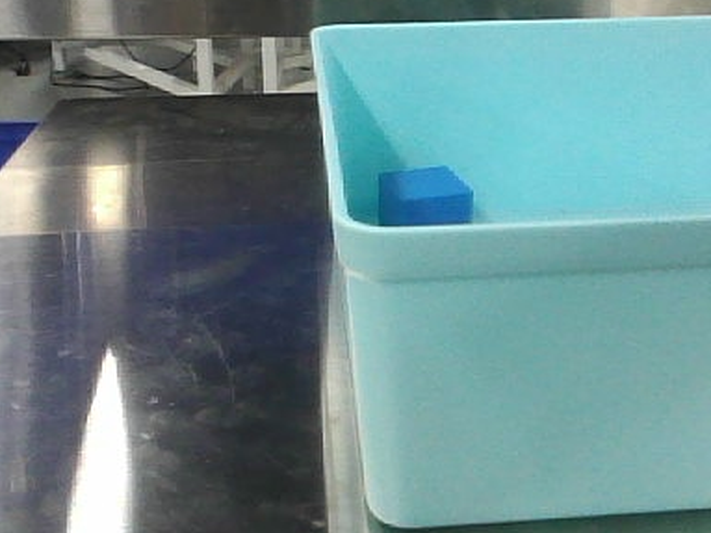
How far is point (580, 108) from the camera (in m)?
0.459
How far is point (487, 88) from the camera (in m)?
0.454
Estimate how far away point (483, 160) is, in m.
0.466
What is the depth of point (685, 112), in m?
0.467
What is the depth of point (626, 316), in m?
0.242
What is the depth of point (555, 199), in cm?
47.5
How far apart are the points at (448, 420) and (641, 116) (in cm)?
26.4
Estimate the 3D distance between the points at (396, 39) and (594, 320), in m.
0.240
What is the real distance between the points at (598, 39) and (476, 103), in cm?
6.8
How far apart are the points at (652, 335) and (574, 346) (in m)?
0.022
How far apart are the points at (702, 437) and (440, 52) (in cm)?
24.4
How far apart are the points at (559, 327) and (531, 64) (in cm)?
23.7
